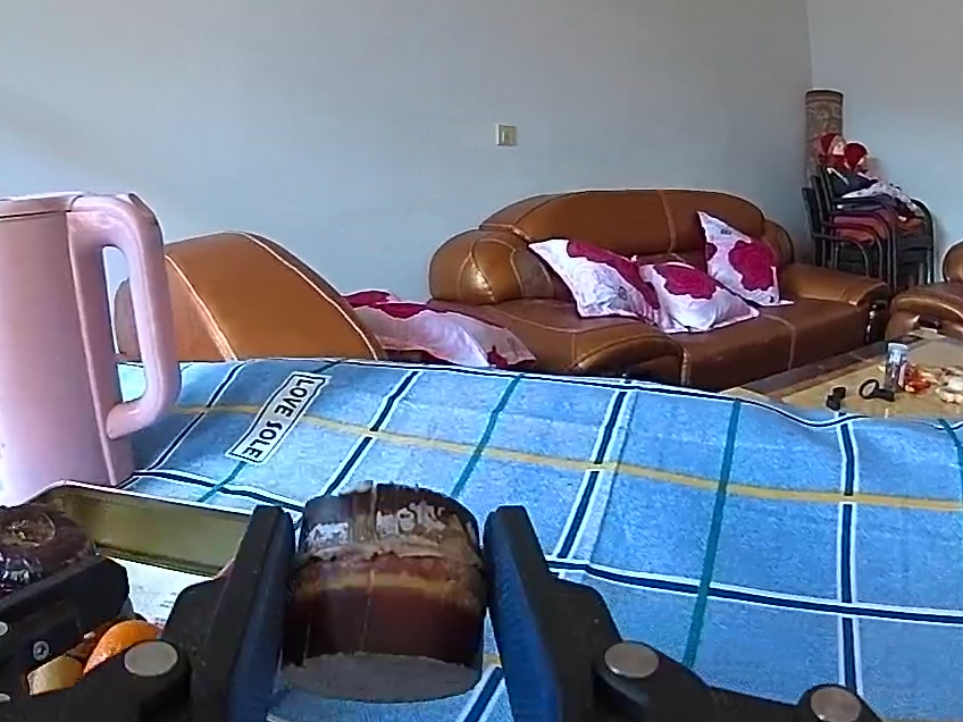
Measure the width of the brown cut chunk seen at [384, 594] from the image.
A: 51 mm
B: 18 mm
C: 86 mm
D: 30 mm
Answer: D
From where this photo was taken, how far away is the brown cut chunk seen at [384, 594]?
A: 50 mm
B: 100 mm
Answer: B
